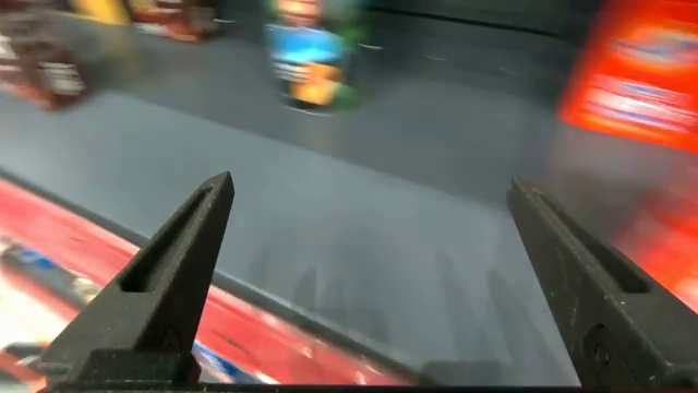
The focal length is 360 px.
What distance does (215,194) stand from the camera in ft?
0.349

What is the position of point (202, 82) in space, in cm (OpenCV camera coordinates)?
(-11.4, -8.9, 27.7)

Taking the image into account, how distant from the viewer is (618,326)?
7.3 centimetres

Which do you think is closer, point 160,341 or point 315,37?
point 160,341

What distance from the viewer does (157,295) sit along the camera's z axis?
0.073 meters

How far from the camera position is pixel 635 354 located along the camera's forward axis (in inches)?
2.71

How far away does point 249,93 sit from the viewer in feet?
0.871

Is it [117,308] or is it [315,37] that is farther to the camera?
[315,37]

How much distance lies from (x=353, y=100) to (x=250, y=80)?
0.086 metres

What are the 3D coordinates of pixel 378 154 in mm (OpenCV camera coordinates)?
(19, -27, 228)

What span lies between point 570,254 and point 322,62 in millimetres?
193

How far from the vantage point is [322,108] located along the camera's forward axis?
0.824ft

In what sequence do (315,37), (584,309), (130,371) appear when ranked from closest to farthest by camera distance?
(130,371) → (584,309) → (315,37)

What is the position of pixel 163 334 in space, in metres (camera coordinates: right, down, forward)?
(-0.038, 0.028, 0.073)

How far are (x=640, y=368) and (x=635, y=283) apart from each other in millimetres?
20

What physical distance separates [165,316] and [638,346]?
0.309ft

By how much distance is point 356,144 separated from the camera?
228mm

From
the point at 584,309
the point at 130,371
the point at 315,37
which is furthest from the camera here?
the point at 315,37

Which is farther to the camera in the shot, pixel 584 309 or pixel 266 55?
pixel 266 55

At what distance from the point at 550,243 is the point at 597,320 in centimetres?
2.3

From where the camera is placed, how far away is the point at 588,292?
82 millimetres

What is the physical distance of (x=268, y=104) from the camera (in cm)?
25.6

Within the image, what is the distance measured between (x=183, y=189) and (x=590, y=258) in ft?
0.676
